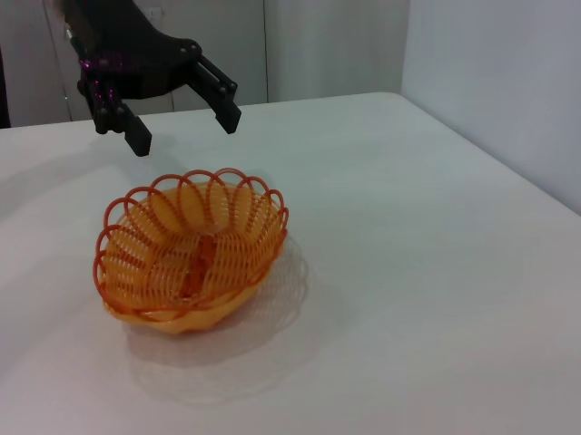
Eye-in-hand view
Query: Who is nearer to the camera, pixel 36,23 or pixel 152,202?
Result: That would be pixel 152,202.
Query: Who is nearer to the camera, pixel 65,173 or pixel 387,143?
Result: That would be pixel 65,173.
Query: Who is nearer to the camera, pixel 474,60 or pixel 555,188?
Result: That would be pixel 555,188.
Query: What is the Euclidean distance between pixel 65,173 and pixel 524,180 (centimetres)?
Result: Straight line: 50.1 cm.
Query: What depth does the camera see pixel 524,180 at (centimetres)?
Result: Close to 61.4 cm.
